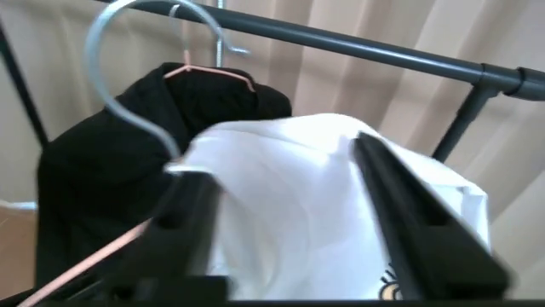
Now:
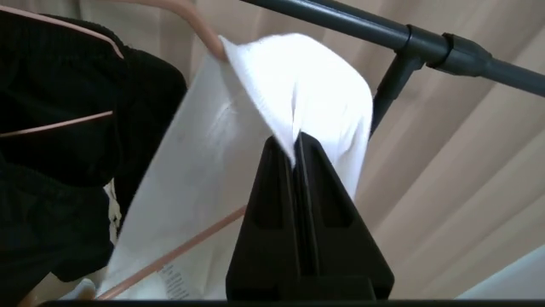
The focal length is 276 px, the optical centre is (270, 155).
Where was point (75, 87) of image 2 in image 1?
[221, 112]
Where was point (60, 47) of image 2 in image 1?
[217, 86]
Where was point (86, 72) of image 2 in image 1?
[228, 101]
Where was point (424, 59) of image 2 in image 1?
[499, 89]
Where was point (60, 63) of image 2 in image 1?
[215, 97]
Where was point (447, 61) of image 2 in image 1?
[521, 90]
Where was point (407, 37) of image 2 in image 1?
[481, 73]
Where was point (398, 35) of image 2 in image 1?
[473, 72]
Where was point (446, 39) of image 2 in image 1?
[520, 72]
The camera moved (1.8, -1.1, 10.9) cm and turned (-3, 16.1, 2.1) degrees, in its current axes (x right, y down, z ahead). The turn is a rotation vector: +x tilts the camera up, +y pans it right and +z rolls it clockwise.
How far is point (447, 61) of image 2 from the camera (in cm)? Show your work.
Match in image 1: (521, 90)
Lens distortion: small
Without the rotation = (521, 90) rotated by (3, -16.1, -2.1) degrees = (406, 81)
Disparity in x = 406 - 447 = -41 px
Pixels from centre = 406 - 270 = 136 px
Depth = (focal length · move right - pixels from centre · move ahead) / disparity = (276 · 1.8 - 136 · 10.9) / (-41) = (496.8 - 1482.4) / (-41) = -985.6 / (-41) = 24.0 cm
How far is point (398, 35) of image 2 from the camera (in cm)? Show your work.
Match in image 1: (473, 72)
Lens distortion: small
Without the rotation = (473, 72) rotated by (3, -16.1, -2.1) degrees = (371, 64)
Disparity in y = 64 - 35 = 29 px
Pixels from centre = 64 - 155 = -91 px
Depth = (focal length · move down - pixels from centre · move ahead) / disparity = (276 · (-1.1) - (-91) · 10.9) / 29 = (-303.6 - (-991.9)) / 29 = 688.3 / 29 = 23.7 cm
